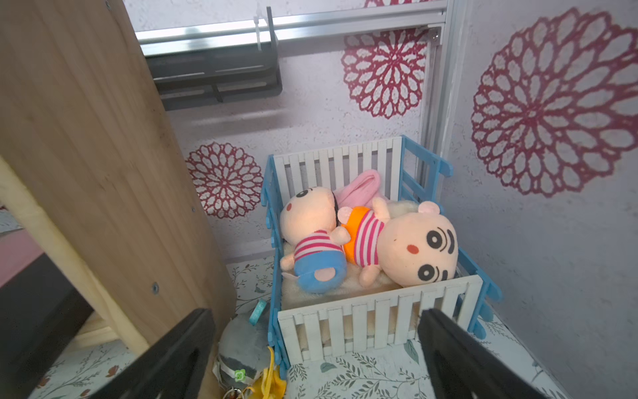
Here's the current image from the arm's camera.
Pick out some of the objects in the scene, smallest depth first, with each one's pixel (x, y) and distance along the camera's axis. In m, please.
wooden shelf: [93, 166], 0.156 m
plush doll: [421, 247], 0.298 m
plush doll: [308, 221], 0.361 m
pink cloth: [361, 192], 0.458 m
blue and white crib: [407, 170], 0.532 m

